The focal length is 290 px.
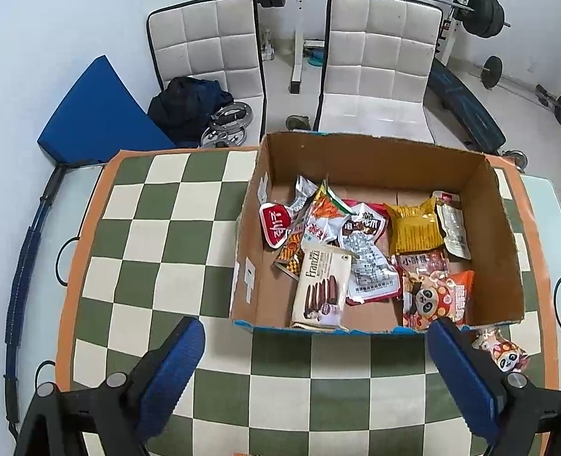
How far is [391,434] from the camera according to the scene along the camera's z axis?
28.5 centimetres

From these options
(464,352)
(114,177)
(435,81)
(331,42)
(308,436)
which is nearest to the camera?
(464,352)

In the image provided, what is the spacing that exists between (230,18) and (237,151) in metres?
0.613

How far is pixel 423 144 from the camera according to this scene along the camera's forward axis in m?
0.347

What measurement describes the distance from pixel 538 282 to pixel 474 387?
1.580ft

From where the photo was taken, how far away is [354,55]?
2.793 ft

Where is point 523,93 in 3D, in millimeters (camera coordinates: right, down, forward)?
(2074, -1225, 1654)

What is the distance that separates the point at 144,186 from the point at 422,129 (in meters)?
0.895

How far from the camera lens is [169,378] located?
83 mm

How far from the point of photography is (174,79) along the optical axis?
90.2 cm

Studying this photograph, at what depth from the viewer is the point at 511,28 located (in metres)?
1.256

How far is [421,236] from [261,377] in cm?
29.0

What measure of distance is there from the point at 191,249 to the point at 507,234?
0.447 m

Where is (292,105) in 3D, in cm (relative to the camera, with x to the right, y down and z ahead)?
(5.4, -70.9, 157.1)

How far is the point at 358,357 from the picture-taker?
338 millimetres

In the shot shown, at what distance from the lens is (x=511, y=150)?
4.484 feet

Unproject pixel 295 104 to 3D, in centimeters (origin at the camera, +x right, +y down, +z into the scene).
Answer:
(7.5, -71.7, 157.3)

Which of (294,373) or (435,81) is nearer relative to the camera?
(294,373)

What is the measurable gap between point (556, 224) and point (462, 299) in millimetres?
364

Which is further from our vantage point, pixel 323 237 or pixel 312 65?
pixel 312 65

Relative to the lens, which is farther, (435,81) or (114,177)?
(435,81)

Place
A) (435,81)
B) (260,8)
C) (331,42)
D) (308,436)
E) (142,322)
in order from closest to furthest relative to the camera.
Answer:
(308,436) → (142,322) → (331,42) → (435,81) → (260,8)

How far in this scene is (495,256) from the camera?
30.9cm
